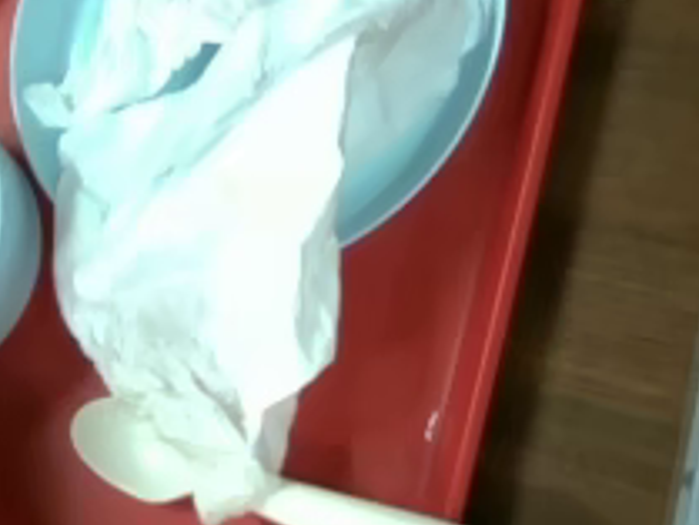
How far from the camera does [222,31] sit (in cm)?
36.6

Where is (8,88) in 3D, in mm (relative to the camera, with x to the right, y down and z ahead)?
(-137, -69, 419)

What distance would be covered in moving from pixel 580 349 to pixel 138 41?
18.6 centimetres

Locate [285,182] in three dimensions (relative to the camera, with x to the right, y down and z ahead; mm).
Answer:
(-20, -24, 321)

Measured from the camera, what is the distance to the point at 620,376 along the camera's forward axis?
1.103 feet

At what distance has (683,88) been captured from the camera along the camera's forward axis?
34.6cm

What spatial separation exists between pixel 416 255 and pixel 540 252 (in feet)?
0.13

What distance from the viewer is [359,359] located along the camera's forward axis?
357 millimetres

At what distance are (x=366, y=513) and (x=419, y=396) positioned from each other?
1.69 inches

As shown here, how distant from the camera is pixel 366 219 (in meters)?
0.34

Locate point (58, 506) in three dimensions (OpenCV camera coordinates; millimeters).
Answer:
(-103, 86, 379)

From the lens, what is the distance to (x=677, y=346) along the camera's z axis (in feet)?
1.09

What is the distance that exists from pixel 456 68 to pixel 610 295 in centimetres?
8.4

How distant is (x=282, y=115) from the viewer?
1.049 feet

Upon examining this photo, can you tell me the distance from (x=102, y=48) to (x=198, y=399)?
0.462 feet

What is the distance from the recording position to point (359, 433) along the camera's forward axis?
0.35m

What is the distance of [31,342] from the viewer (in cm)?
39.4

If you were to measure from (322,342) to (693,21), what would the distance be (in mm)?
154
